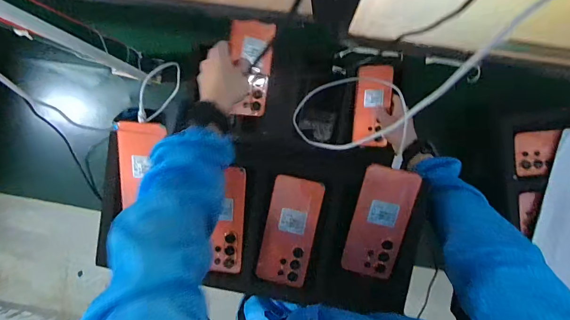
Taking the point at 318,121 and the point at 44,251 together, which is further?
the point at 44,251

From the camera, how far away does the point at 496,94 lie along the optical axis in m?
0.570

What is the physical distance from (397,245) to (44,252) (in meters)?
2.056

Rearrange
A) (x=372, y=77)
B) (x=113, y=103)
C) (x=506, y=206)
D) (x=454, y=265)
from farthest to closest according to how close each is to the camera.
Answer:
(x=113, y=103), (x=372, y=77), (x=506, y=206), (x=454, y=265)

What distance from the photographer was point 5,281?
156.9 cm

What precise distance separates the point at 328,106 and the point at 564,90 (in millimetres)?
408

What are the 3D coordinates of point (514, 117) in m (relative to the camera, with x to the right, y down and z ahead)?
(0.396, -0.073, 0.565)

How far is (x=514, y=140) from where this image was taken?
0.571m

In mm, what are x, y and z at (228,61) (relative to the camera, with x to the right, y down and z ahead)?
(-80, -139, 463)

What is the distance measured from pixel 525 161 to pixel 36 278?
2.194 metres

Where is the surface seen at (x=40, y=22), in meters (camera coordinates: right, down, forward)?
(-0.345, -0.194, 0.461)

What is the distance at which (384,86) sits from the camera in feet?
2.226

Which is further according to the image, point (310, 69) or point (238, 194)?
point (310, 69)

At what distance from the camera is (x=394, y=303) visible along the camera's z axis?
0.486m

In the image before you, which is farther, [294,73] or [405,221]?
[294,73]

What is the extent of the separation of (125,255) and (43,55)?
659 millimetres

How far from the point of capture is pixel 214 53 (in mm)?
469

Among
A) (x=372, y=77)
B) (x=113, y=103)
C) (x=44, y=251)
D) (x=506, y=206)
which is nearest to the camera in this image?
(x=506, y=206)

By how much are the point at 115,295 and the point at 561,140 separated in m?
0.695

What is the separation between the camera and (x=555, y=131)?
55.8 cm

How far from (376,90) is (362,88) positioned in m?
0.030

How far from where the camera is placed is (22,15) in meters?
0.435

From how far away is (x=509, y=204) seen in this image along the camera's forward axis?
22.39 inches
